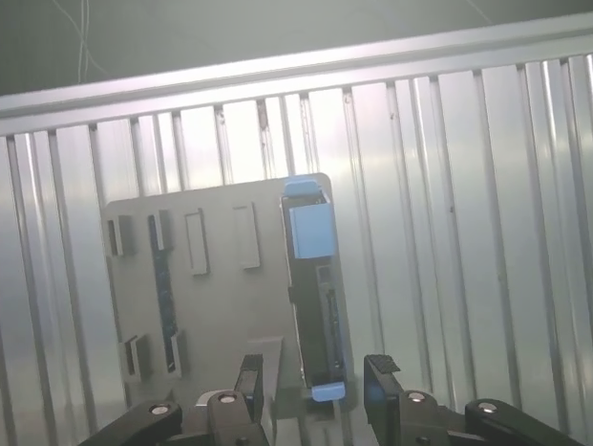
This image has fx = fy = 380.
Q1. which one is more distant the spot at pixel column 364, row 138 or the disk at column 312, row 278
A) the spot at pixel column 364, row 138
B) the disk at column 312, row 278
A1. A

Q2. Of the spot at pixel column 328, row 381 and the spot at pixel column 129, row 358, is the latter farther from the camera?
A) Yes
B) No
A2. A

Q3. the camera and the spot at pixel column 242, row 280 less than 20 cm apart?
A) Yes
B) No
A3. B

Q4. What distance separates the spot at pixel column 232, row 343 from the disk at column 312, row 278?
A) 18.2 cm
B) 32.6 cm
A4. A

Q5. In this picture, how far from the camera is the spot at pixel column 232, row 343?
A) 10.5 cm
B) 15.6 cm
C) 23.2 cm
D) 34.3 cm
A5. D

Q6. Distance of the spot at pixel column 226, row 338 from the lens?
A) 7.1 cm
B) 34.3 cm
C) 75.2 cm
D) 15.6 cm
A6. B

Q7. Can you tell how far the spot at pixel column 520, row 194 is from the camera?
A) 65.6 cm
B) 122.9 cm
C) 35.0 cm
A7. C

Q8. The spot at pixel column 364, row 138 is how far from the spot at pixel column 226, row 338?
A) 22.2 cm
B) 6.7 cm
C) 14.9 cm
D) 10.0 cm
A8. A

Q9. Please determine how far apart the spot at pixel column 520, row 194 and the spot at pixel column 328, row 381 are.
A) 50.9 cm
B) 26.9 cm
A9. B

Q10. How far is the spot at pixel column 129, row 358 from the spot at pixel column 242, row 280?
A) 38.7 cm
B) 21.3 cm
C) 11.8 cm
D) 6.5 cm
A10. C

